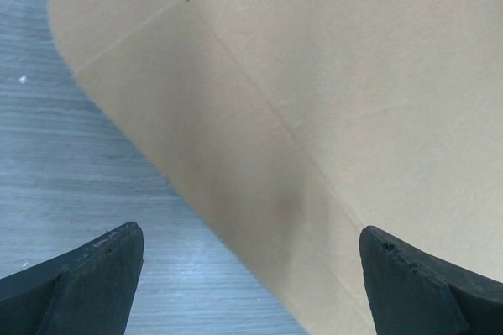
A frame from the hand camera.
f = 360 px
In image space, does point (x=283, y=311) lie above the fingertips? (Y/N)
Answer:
N
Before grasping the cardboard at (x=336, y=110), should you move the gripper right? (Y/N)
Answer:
Y
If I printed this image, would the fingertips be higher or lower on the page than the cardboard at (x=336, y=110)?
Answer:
lower
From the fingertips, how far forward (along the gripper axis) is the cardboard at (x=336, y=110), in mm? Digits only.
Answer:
66
